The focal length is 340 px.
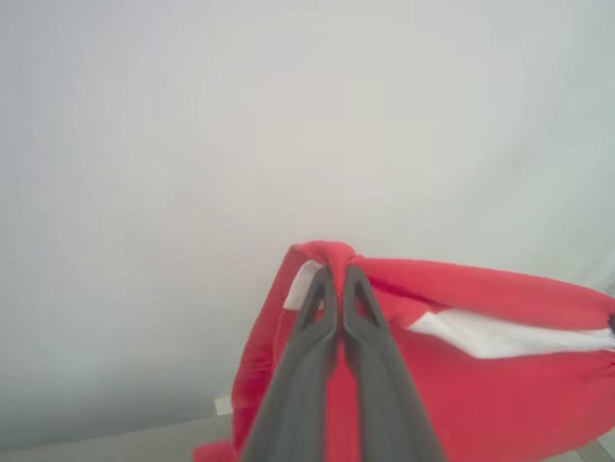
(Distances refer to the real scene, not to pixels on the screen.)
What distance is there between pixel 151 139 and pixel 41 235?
0.455ft

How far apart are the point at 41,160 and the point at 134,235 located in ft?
0.334

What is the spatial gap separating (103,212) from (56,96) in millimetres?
107

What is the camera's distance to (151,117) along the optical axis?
326mm

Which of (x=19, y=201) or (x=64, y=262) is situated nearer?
(x=19, y=201)

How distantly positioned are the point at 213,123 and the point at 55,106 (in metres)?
0.125

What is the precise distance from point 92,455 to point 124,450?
0.084 ft

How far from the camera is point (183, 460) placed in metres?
0.318

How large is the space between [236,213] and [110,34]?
199 millimetres

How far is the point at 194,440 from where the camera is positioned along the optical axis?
34.4 cm

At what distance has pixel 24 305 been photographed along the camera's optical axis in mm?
373

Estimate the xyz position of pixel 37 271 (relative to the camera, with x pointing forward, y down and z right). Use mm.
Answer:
(357, 41, -268)

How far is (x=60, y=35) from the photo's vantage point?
27.4 centimetres

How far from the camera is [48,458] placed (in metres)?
0.293

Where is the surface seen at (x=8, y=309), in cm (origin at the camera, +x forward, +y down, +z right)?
(36.9, 8.2, -31.0)

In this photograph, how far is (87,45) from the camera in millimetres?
283

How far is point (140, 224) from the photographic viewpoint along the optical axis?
372 millimetres

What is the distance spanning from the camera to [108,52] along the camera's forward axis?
0.954 feet

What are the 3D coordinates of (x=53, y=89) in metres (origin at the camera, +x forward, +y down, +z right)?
(0.292, -0.113, -0.202)
